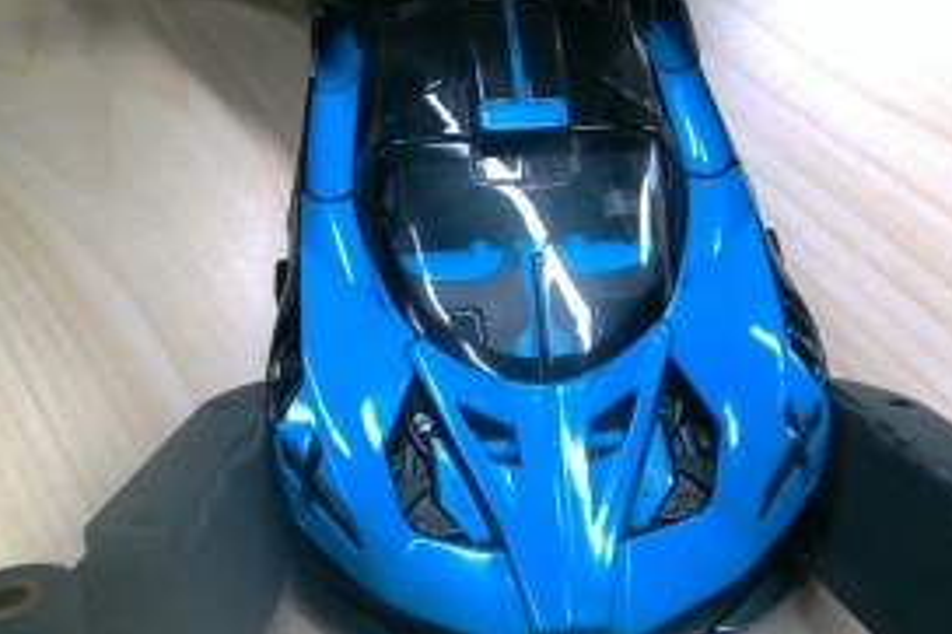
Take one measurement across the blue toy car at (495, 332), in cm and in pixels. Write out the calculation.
Physical span ≈ 5.8 cm
Opposite edges: (274, 342), (809, 318)
Span in pixels = √((809 - 274)² + (342 - 318)²) = 536 px
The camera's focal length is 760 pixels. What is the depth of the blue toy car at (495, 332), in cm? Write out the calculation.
Distance from the camera = focal length · physical span / span in pixels = 760 · 5.8 / 536 = 8.2 cm
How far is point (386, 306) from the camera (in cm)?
8.1
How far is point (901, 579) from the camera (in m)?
0.073
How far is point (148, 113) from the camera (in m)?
0.149
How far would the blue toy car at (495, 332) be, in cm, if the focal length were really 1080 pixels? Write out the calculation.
Distance from the camera = focal length · physical span / span in pixels = 1080 · 5.8 / 536 = 11.7 cm
